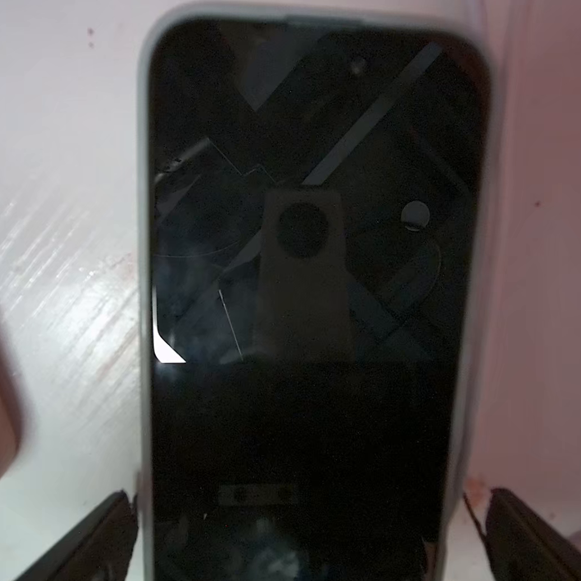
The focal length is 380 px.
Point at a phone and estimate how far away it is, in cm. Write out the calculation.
Pixel: (316, 213)
Edges: (143, 323), (481, 323)
Size in pixels = 481 - 143 = 338 px
Actual size ~ 8.3 cm
Depth = focal length * actual size / size in pixels = 380 * 8.3 / 338 = 9.3 cm
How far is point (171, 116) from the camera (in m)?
0.080
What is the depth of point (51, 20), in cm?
8.0
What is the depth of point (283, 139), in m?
0.082
